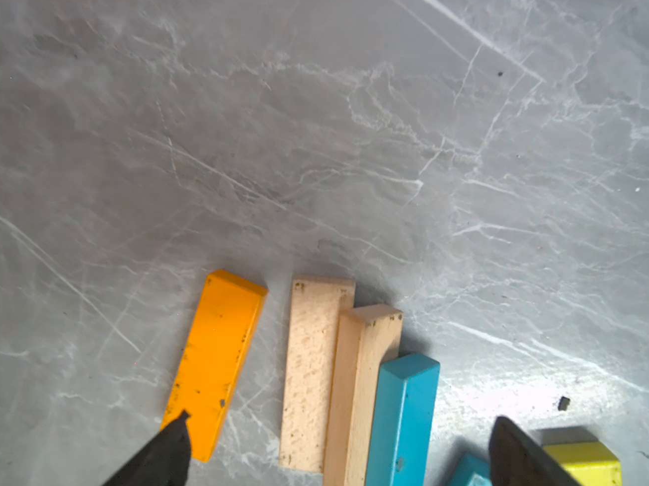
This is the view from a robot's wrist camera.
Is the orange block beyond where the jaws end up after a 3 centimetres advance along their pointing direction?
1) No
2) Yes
2
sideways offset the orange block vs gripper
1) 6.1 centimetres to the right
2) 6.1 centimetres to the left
2
